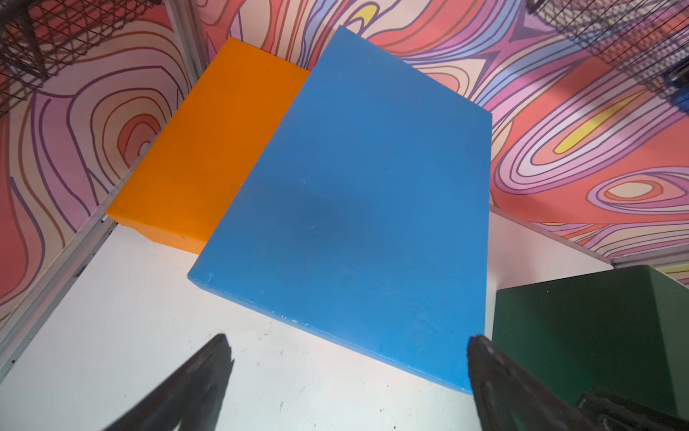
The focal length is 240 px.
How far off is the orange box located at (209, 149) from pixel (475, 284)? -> 36.4 centimeters
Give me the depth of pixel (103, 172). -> 40.6 centimeters
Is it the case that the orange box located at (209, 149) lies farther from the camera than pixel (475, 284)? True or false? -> true
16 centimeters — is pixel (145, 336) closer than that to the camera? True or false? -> false
